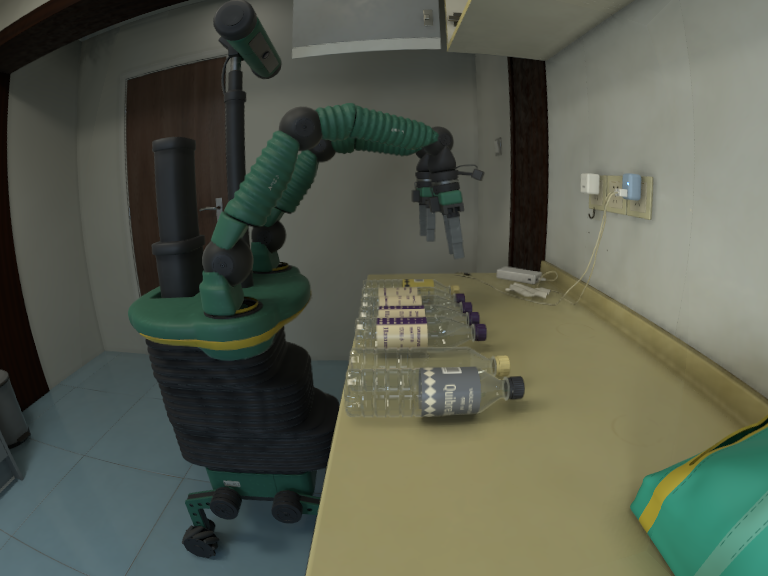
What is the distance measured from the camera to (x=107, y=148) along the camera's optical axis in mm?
2117

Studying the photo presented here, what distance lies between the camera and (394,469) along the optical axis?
387 millimetres

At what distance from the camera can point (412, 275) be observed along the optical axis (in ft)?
4.056

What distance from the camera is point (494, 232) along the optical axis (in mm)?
1887

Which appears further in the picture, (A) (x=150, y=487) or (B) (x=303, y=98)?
(B) (x=303, y=98)

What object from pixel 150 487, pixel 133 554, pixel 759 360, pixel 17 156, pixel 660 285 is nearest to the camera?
pixel 759 360

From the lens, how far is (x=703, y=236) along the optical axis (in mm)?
485

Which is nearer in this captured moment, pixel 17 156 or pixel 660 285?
pixel 660 285

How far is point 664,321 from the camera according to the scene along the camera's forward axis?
601 millimetres

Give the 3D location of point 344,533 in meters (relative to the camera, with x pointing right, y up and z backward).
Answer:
(-0.035, -0.220, -0.300)

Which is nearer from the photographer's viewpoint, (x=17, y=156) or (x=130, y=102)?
(x=17, y=156)

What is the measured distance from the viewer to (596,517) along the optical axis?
28.7 cm

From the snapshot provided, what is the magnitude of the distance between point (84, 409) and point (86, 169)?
66.02 inches

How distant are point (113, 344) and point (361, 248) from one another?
2.103m

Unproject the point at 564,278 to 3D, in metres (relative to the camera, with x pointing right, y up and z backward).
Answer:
(0.520, 0.027, -1.038)

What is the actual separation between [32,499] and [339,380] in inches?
70.58

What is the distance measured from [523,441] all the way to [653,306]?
0.449 m

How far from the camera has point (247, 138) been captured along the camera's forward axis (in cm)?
212.5

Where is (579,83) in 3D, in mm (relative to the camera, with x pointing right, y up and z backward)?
(525, 549, -853)

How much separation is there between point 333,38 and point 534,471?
4.018 ft

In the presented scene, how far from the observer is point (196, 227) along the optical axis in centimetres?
95.3

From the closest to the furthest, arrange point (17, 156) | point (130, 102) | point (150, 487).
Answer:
point (150, 487), point (17, 156), point (130, 102)

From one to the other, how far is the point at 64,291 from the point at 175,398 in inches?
81.79
